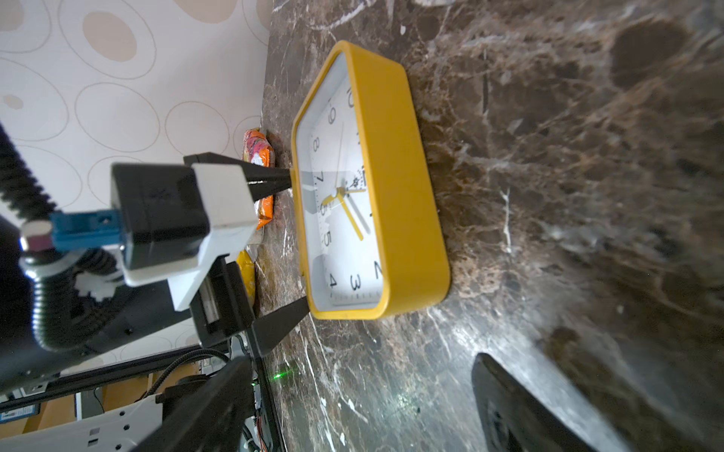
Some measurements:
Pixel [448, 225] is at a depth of 13 cm.
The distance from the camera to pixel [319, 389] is 27 cm.
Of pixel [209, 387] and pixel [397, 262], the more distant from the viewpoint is pixel [397, 262].
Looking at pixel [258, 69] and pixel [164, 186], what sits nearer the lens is pixel [164, 186].
